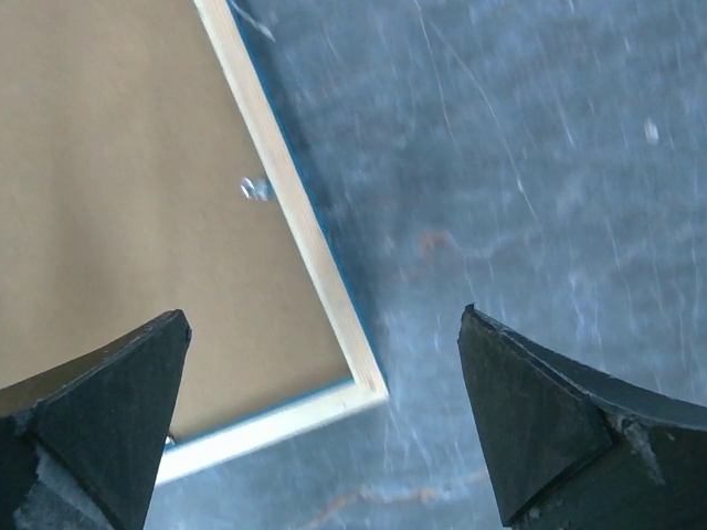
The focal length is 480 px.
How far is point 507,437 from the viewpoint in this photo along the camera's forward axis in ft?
0.364

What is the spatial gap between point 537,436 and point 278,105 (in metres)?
0.205

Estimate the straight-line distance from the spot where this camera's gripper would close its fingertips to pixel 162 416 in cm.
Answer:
5.3

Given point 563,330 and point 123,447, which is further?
point 563,330

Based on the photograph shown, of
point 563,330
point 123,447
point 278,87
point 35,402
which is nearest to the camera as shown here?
point 35,402

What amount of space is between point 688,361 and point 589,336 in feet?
0.188

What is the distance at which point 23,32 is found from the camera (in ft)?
0.780

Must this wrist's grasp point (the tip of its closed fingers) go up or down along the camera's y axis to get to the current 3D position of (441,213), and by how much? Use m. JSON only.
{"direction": "up", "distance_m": 0.044}

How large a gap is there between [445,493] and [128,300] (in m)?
0.213

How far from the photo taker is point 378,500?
28.1 cm

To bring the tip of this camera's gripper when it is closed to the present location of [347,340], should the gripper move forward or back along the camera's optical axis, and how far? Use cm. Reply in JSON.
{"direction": "forward", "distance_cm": 10.5}

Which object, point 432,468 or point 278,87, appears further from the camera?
point 432,468

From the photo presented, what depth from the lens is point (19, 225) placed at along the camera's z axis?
25.2 cm

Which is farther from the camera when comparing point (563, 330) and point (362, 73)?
point (563, 330)

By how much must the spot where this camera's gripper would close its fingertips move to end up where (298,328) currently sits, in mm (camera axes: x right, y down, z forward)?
(-20, 17, 111)

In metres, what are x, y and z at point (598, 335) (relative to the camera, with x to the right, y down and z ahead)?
(0.133, 0.039, 0.268)

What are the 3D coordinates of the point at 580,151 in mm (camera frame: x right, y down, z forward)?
(117, -59, 253)

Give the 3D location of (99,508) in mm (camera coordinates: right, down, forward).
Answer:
(-49, 47, 89)

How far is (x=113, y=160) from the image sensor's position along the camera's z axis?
24.8 cm

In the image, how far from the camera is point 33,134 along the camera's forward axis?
9.65 inches

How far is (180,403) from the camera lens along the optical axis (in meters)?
0.267

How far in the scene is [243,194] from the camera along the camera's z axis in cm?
25.2

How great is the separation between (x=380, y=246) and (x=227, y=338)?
98 mm

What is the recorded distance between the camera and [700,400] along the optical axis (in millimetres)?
275

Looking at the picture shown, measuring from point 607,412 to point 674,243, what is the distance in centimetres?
23.1

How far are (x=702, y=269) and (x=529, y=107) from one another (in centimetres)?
12.8

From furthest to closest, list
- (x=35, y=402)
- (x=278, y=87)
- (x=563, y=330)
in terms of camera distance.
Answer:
(x=563, y=330), (x=278, y=87), (x=35, y=402)
